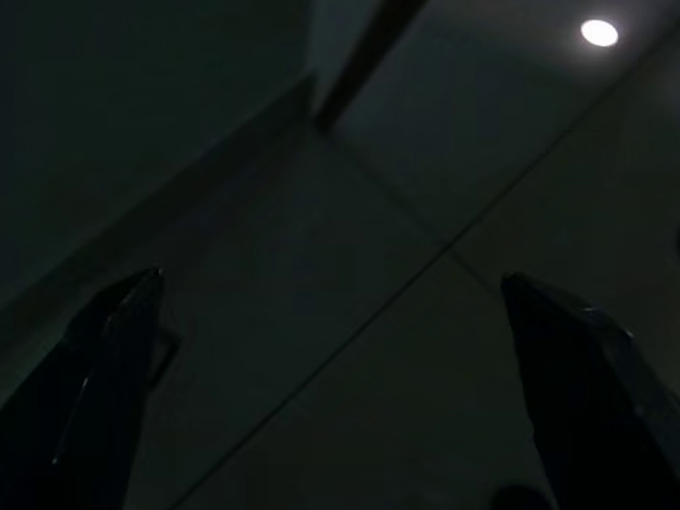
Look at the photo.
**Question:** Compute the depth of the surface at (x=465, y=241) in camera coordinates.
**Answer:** Its depth is about 827 mm.

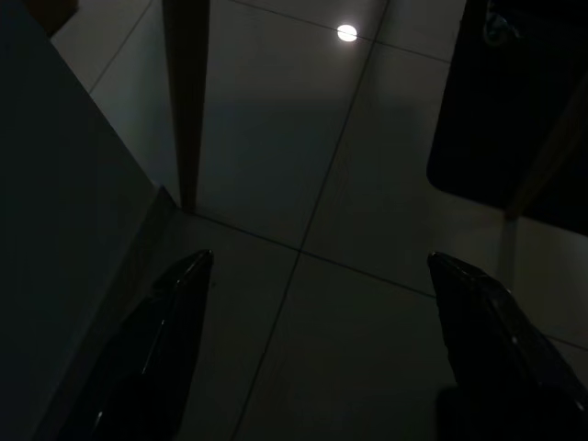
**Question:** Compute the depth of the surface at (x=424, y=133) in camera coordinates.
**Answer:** Its depth is about 872 mm.

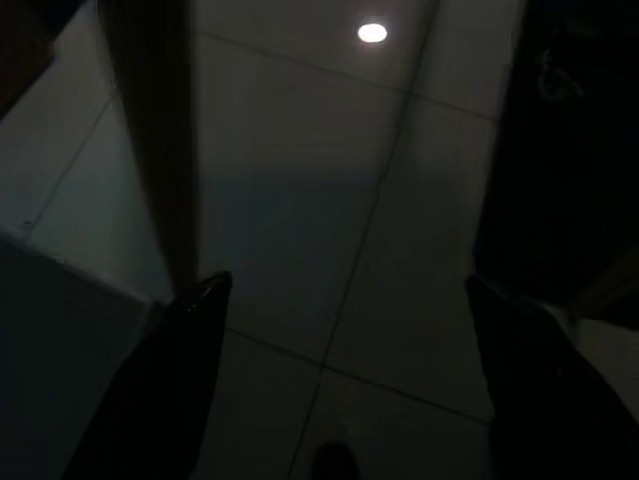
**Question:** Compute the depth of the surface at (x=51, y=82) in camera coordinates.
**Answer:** Its depth is about 861 mm.

